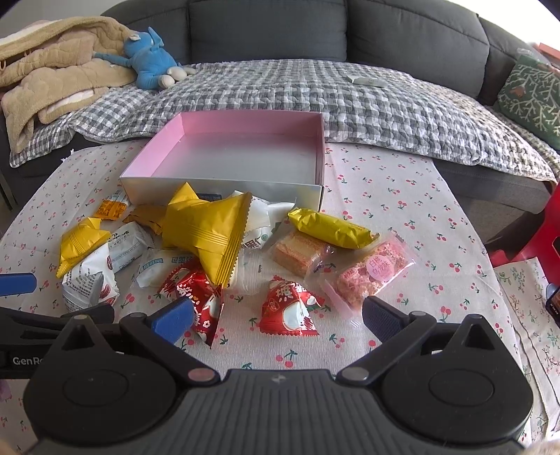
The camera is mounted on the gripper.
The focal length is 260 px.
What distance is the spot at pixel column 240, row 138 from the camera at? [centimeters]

41.4 centimeters

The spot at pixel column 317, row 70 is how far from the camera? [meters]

0.585 meters

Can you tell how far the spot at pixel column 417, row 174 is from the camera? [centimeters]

36.6 centimeters

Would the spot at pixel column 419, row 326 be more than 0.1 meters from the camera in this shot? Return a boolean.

false

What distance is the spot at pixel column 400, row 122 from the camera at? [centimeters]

39.6 centimeters

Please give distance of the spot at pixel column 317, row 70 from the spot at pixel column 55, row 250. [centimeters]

69.9 centimeters

